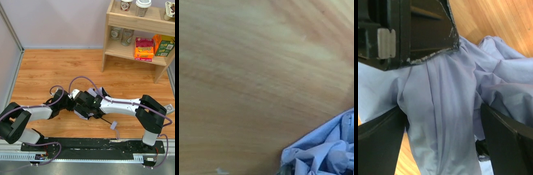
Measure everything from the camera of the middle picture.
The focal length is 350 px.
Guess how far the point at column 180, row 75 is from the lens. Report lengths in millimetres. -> 106
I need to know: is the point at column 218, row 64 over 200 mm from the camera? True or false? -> false
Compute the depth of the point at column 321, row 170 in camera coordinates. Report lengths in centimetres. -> 14.4
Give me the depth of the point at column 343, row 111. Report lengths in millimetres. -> 171
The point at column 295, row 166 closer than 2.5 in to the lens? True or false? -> false
